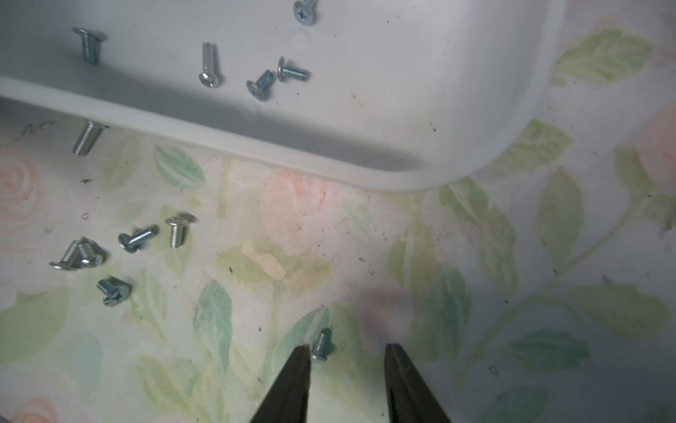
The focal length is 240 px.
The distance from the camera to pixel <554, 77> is 14.0 centimetres.
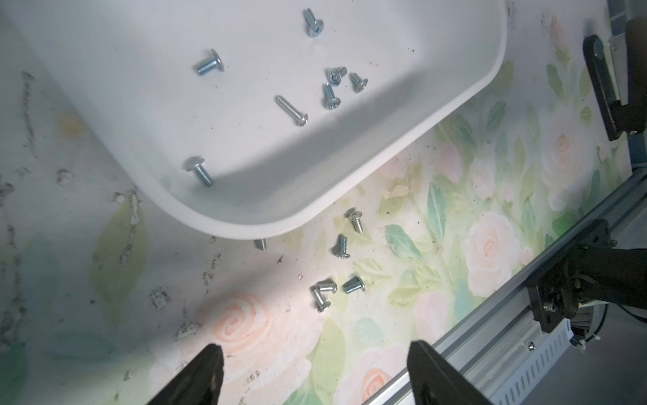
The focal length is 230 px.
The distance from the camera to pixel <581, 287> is 29.3 centimetres.
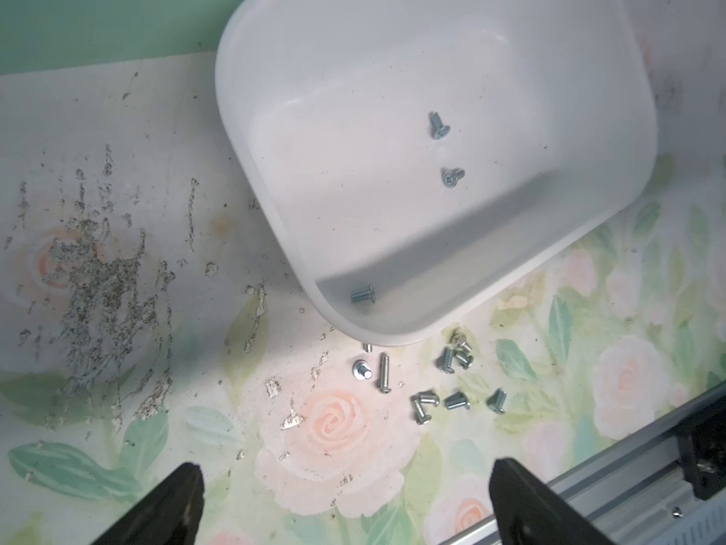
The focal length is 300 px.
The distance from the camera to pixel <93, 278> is 16.1 centimetres.
